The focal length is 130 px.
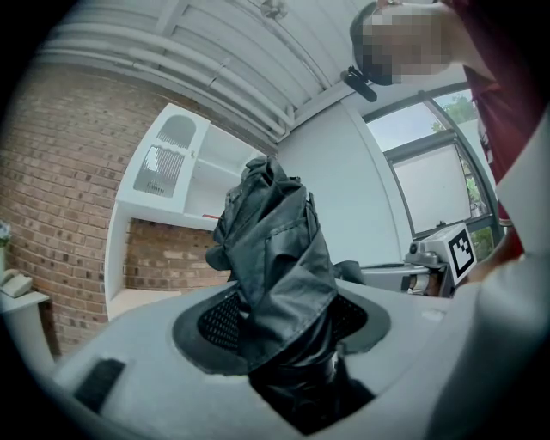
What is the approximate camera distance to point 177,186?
0.560 m

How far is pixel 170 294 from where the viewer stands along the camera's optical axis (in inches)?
20.87

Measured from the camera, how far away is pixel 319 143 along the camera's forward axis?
1.475 m

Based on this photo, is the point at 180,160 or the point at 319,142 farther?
the point at 319,142

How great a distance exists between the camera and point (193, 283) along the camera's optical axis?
764mm

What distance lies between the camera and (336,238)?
1107mm

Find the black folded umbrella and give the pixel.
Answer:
[275,249]

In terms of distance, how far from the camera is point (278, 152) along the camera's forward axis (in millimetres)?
2008

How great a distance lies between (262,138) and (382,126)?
168.7cm

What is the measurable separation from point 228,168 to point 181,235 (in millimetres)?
721

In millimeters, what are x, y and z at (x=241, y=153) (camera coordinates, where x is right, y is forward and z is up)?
(-312, 1108, 596)

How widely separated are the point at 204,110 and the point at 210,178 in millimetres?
1123

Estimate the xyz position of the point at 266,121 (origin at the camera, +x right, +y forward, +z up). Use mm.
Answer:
(-116, 1468, 1260)

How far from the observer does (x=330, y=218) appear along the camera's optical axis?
1.192 metres

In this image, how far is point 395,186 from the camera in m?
0.834

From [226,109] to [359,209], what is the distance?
190.2 cm

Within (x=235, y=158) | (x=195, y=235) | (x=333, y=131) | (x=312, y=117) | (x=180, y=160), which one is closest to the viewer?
(x=180, y=160)

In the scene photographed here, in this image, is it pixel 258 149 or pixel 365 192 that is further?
pixel 258 149
